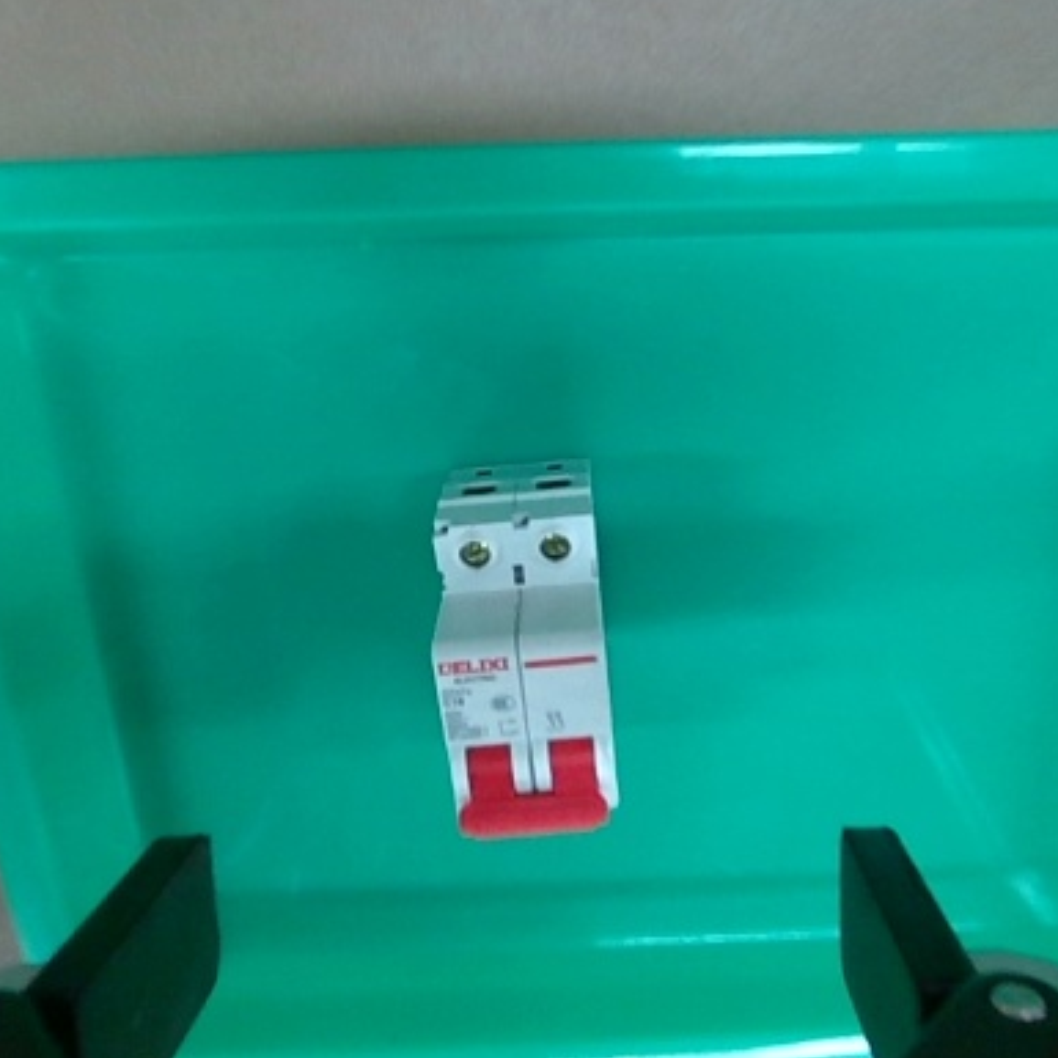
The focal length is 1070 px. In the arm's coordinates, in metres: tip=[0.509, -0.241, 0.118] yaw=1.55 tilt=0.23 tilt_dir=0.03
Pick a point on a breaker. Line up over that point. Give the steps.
Breaker: pixel (520, 658)
Going straight down, the gripper lands at: (537, 654)
Error right in the image ≈ -0.003 m
Error up in the image ≈ -0.001 m
Image right, in the arm's axes = (cos(yaw), sin(yaw)) = (cos(1.55), sin(1.55)) = (0.021, 1.000)
Image up, in the arm's axes = (-sin(yaw), cos(yaw)) = (-1.000, 0.021)
Move = error right × image right + error up × image up = -0.003 × (0.021, 1.000) + (-0.001) × (-1.000, 0.021) = (0.001, -0.003) m
Goal = tip + move = (0.509, -0.241) + (0.001, -0.003) = (0.510, -0.244) m
Distance to move = √(0.001² + (-0.003)²) = 0.003 m
Already lined up (within 0.02 m)? 0.003 < 0.02, so yes
